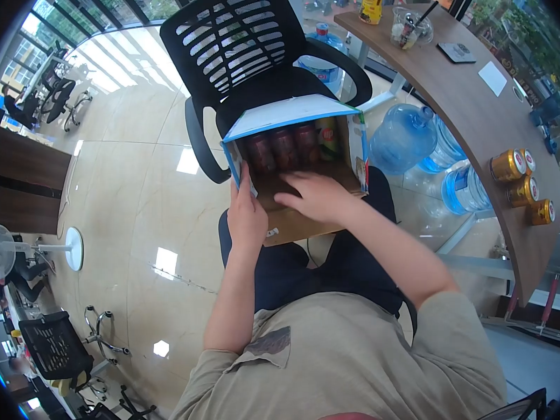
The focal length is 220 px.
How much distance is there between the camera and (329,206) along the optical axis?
36.0cm

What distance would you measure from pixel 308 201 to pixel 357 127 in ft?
0.561

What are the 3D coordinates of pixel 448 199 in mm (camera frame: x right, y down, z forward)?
(965, -63, 953)

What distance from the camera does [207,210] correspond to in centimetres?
120.5

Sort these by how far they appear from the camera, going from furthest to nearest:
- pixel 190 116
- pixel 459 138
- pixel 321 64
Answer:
pixel 321 64, pixel 190 116, pixel 459 138

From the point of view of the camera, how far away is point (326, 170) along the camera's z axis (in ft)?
1.919

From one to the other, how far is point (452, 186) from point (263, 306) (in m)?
1.133

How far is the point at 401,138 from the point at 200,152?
0.817 meters

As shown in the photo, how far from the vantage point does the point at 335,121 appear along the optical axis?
519 millimetres

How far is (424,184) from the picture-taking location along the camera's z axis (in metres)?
1.107

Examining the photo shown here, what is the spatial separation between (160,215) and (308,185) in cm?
116.8

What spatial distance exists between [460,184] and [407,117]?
0.485 m

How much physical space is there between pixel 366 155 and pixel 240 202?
25.8cm

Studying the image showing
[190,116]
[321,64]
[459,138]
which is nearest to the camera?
[459,138]

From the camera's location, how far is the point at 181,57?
1.612 feet

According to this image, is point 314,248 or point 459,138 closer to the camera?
point 459,138

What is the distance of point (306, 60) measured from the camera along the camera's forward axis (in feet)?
2.900

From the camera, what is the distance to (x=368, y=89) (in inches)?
23.12

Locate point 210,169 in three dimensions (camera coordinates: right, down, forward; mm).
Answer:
(-202, -119, 598)

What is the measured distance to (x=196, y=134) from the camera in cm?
59.6

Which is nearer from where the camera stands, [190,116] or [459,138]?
[459,138]

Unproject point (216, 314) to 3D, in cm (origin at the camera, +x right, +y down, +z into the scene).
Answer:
(-12.4, 20.3, 37.2)
